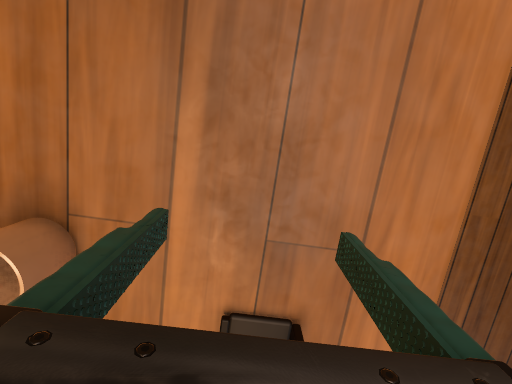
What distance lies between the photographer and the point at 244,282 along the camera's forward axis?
37.6 centimetres

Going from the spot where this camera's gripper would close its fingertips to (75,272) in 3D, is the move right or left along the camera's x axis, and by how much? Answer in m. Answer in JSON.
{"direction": "left", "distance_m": 0.069}

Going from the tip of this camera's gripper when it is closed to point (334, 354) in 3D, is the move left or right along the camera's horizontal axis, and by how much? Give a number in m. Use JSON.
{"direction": "right", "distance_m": 0.022}

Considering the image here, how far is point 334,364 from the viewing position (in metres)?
0.067

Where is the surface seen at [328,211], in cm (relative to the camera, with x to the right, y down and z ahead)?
(9.5, 2.5, 35.5)

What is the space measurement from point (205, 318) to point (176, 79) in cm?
32.0

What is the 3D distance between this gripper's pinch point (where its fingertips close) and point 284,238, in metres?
0.165

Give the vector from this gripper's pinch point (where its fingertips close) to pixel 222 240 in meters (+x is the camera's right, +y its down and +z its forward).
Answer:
(-0.043, 0.032, 0.157)

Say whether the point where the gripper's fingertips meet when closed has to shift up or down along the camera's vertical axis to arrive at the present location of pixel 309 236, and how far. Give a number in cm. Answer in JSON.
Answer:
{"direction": "down", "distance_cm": 2.6}

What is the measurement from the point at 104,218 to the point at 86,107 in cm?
13.9

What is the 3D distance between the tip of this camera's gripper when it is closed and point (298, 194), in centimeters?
15.8

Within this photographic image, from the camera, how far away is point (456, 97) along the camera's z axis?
327mm

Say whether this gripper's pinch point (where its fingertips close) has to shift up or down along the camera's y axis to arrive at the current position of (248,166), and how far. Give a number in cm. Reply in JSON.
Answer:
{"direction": "up", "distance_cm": 6.5}

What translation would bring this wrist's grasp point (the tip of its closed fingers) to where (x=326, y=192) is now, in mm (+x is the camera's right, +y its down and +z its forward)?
(92, -32, 144)

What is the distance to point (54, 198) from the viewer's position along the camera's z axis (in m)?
0.349

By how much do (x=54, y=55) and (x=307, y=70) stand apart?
293 millimetres

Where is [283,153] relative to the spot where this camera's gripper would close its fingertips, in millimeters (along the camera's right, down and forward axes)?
(36, -81, 133)

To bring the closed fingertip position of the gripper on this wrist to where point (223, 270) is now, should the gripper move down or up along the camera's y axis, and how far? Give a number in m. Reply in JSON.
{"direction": "down", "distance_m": 0.074}

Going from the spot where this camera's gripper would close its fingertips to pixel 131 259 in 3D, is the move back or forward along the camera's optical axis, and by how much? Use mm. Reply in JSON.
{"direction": "back", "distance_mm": 65}

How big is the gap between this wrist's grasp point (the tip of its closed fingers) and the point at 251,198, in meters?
0.147
